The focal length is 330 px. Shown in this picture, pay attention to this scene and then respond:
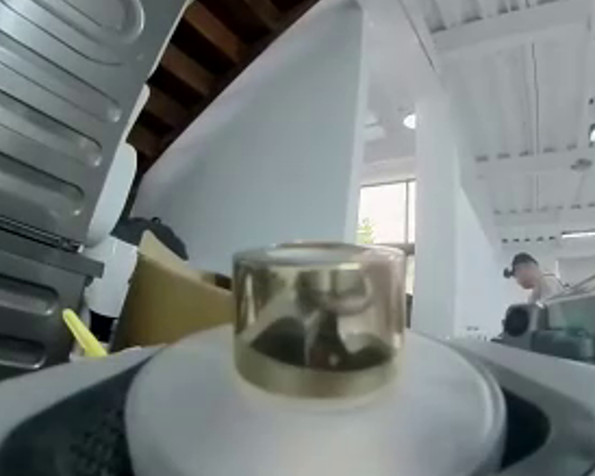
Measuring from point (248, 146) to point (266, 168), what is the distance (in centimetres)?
22.2

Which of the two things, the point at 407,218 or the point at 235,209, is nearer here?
the point at 235,209

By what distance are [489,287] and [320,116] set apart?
446.8cm

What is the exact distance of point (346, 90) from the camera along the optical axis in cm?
138.0

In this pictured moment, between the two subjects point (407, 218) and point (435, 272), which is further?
point (407, 218)

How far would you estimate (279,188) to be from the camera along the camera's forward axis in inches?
56.73

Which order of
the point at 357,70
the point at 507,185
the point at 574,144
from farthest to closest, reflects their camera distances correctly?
the point at 507,185
the point at 574,144
the point at 357,70

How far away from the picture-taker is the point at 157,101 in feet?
5.775

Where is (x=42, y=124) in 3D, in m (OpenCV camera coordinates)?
(-0.442, -0.180, 0.461)

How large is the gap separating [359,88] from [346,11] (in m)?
0.613

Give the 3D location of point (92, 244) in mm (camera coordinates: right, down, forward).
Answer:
(-409, 22, 601)

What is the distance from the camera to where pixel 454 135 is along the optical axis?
195.0 centimetres

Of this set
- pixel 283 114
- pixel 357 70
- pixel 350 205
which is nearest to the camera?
pixel 350 205

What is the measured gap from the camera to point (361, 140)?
4.358 feet

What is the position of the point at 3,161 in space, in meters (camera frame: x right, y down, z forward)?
(-0.474, -0.105, 0.416)

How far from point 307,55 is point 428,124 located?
977mm

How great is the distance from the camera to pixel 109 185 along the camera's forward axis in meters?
0.593

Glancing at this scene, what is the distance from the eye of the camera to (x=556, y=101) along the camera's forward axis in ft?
6.904

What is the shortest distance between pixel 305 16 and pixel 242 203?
111.5 centimetres

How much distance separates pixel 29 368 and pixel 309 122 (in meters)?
1.349

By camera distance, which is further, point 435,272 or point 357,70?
point 435,272

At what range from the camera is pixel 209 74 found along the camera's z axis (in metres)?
1.767

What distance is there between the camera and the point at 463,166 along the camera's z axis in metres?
3.035
